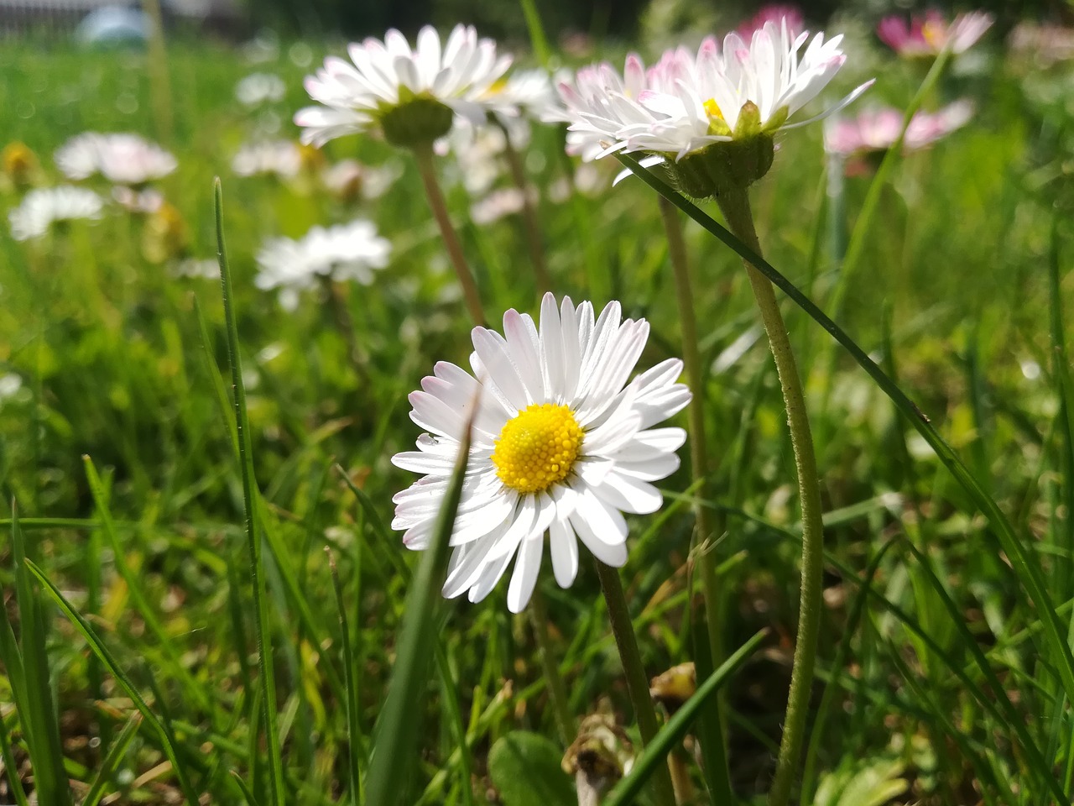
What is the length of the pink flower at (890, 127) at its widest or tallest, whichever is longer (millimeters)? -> Roughly 22 millimeters.
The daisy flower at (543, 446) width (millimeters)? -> Approximately 22 millimeters.
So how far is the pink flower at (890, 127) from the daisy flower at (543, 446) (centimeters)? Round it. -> roughly 11 centimeters
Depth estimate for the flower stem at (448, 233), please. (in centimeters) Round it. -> Roughly 10 centimeters from the viewpoint.
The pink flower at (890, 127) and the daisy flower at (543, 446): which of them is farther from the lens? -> That's the pink flower.
